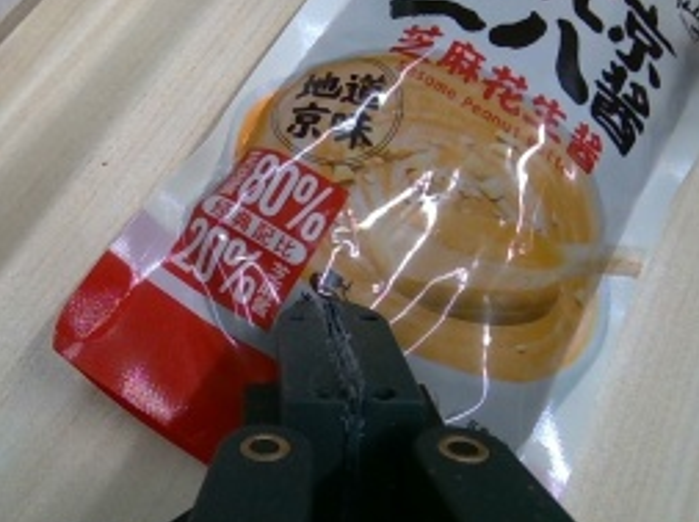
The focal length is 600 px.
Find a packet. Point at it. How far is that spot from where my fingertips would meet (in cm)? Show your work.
Where the fingertips would meet: at (324, 354), depth ≈ 11.4 cm
Packet: at (413, 178), depth ≈ 10.7 cm
Ahead = object depth - fingertip depth = 10.7 - 11.4 = -0.7 cm
Right of the fingertips ≈ 1.5 cm
Down from the fingertips ≈ -3.2 cm
Distance = √(ahead² + right² + down²) = √((-0.7)² + 1.5² + (-3.2)²) = 3.6 cm
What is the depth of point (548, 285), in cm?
10.9
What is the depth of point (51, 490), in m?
0.102
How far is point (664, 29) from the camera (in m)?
0.130
